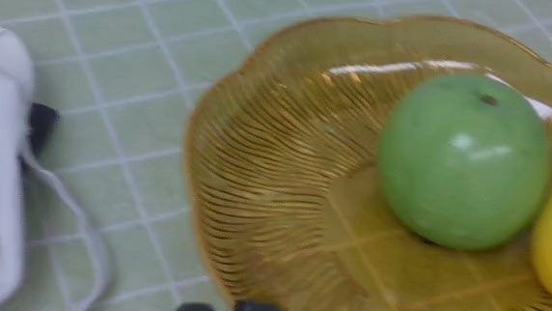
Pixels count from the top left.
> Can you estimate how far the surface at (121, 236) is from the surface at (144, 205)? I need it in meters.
about 0.021 metres
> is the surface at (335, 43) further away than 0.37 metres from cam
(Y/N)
Y
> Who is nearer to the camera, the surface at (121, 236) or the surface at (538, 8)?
the surface at (121, 236)
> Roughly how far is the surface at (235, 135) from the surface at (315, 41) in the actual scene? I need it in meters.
about 0.071 metres
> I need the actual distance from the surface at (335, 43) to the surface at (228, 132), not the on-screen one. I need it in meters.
about 0.083 metres
